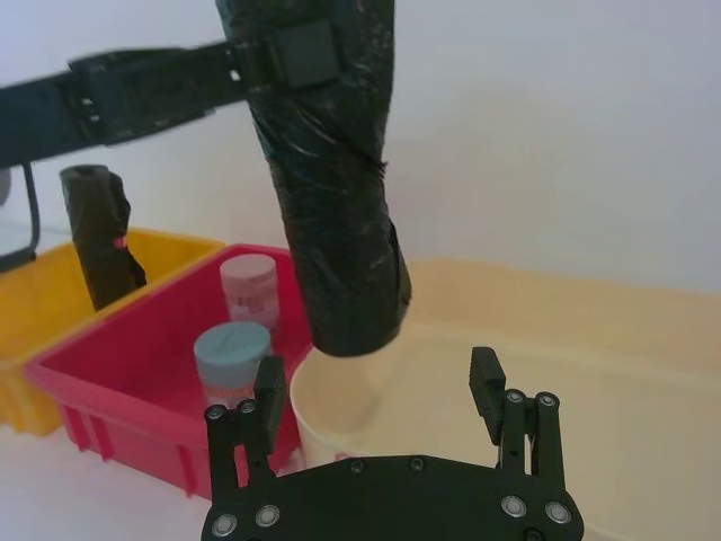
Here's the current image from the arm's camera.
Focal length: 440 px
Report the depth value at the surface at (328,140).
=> 0.159 m
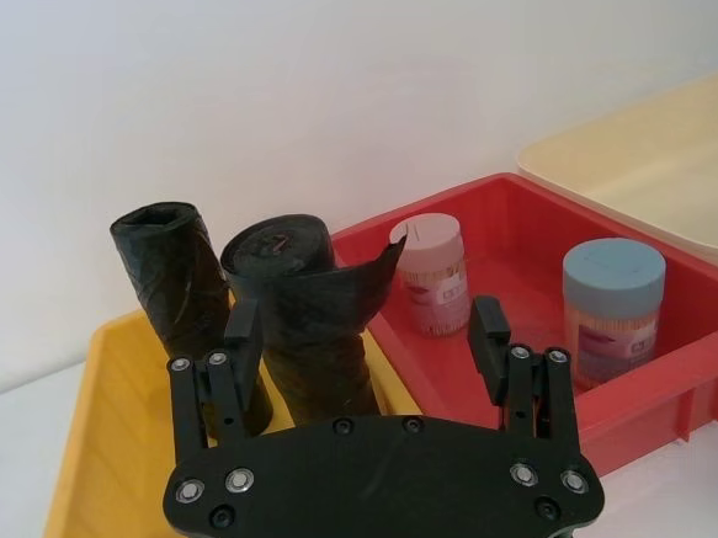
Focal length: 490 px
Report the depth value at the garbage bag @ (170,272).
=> 0.278 m
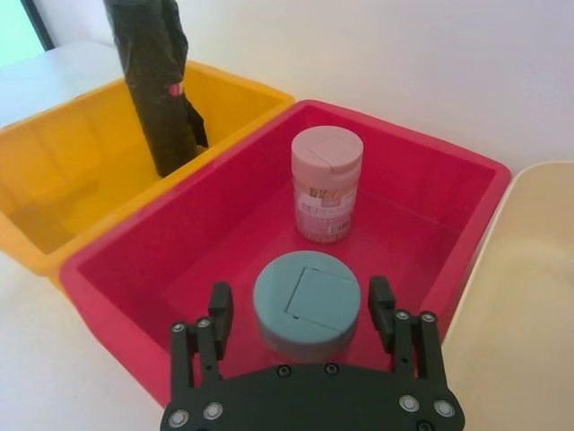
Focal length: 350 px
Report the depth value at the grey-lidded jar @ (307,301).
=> 0.156 m
